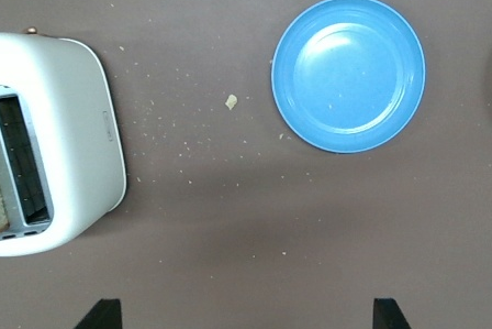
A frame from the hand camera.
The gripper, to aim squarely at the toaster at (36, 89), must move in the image up.
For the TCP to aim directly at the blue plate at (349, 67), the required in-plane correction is 0.107 m to the right and 0.131 m up.
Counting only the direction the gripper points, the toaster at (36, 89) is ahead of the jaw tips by 0.247 m.
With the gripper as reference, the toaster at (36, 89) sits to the left.
